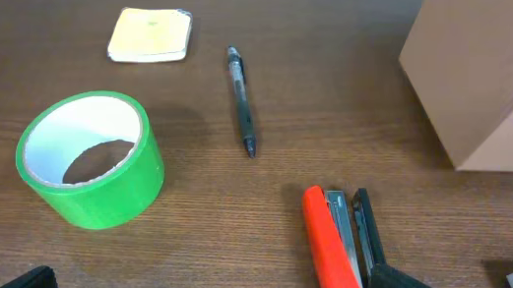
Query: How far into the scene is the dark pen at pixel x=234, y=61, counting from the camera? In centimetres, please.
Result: ~31 centimetres.
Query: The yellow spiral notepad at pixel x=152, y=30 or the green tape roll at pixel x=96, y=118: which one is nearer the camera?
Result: The green tape roll.
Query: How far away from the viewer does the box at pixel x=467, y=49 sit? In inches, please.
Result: ~8 inches.
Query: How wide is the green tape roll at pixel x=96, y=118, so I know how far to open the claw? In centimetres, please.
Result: ~8 centimetres.
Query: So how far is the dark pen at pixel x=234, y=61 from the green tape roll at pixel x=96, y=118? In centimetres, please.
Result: ~15 centimetres.
